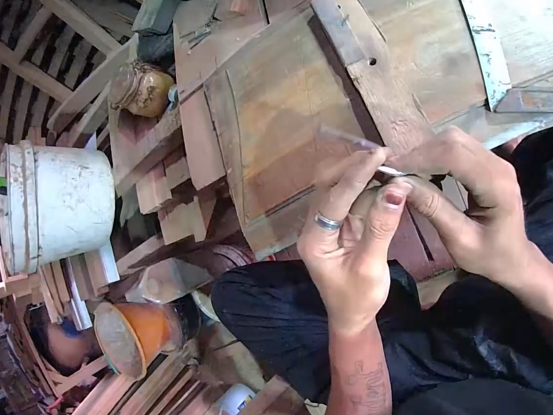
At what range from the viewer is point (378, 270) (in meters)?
0.202

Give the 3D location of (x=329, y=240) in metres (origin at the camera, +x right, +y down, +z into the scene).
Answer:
(0.039, 0.024, 0.215)

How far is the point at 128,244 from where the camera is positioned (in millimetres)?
1423

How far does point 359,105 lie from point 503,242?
194mm

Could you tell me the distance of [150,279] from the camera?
2.510 ft

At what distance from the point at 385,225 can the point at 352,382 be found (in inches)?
6.85

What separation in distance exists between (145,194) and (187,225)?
133 millimetres

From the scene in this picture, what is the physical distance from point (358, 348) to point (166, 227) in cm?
61.5

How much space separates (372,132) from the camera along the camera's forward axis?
0.915 feet

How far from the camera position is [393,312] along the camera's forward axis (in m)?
0.390

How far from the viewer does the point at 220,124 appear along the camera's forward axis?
408 millimetres

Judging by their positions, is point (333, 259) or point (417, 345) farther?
point (417, 345)

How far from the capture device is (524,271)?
17.1cm

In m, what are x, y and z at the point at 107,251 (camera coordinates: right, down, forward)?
(-0.618, 0.137, 0.953)

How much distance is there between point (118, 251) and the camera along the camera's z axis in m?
1.509

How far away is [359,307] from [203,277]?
2.275 feet

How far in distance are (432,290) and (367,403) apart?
0.231 m

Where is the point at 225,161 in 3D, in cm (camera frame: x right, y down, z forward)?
(-7.2, -6.4, 41.0)

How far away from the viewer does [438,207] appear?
0.184 m
